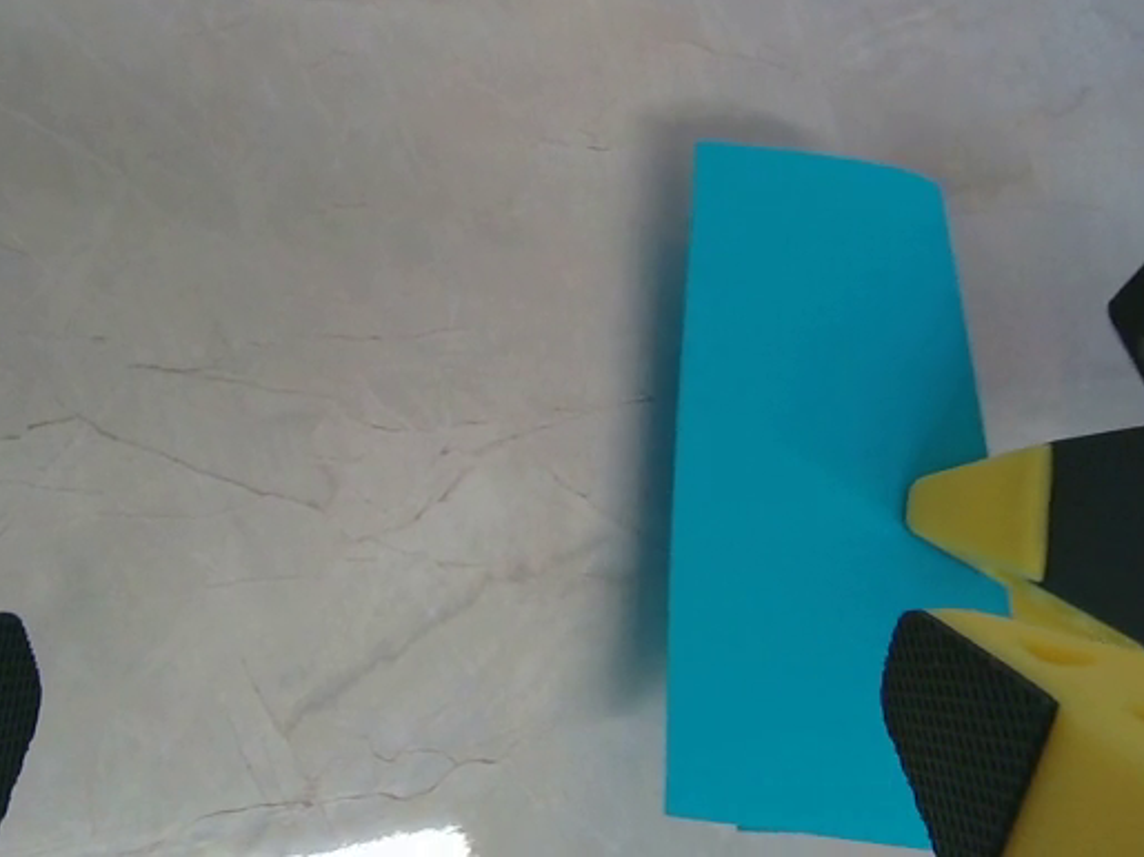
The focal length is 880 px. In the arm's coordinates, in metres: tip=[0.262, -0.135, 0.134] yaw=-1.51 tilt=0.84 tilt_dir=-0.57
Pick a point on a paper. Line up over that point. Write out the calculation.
Paper: at (825, 374)
Going straight down, the gripper lands at: (156, 578)
Offset right in the image ≈ 0.187 m
Offset up in the image ≈ 0.054 m
Image right, in the arm's axes = (cos(yaw), sin(yaw)) = (cos(-1.51), sin(-1.51)) = (0.061, -0.998)
Image up, in the arm's axes = (-sin(yaw), cos(yaw)) = (0.998, 0.061)
Move = offset right × image right + offset up × image up = 0.187 × (0.061, -0.998) + 0.054 × (0.998, 0.061) = (0.065, -0.183) m
Target = tip + move = (0.262, -0.135) + (0.065, -0.183) = (0.327, -0.318) m
Length of the move = √(0.065² + (-0.183)²) = 0.194 m
Lined up before moving (within 0.02 m)? 0.194 ≥ 0.02, so no
